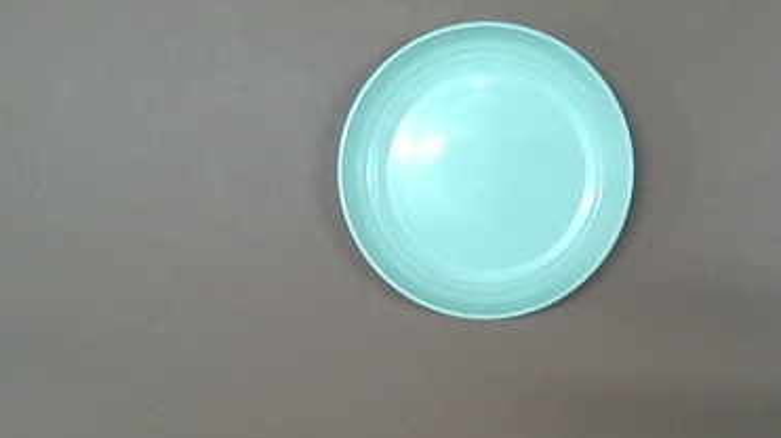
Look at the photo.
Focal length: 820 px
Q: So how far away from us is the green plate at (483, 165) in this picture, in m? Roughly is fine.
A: 0.57m
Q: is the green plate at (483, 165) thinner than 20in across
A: yes
